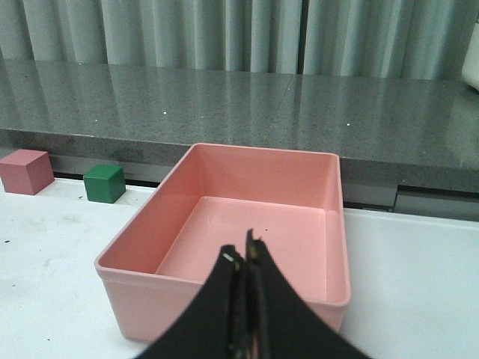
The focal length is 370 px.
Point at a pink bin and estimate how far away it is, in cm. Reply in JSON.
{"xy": [223, 191], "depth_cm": 63.8}
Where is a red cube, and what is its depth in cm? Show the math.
Location: (25, 170)
Edge pixels: (26, 149), (26, 194)
Size in pixels = 194 - 149 = 45 px
Physical size ~ 8.3 cm
Distance = focal length * physical size / size in pixels = 370 * 8.3 / 45 = 68.2 cm
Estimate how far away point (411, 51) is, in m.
1.103
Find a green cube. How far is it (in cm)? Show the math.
Location: (103, 181)
Edge pixels: (104, 164), (104, 202)
Size in pixels = 202 - 164 = 38 px
Physical size ~ 6.7 cm
Distance = focal length * physical size / size in pixels = 370 * 6.7 / 38 = 65.2 cm
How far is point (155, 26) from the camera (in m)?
1.197
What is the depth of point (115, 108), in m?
0.819
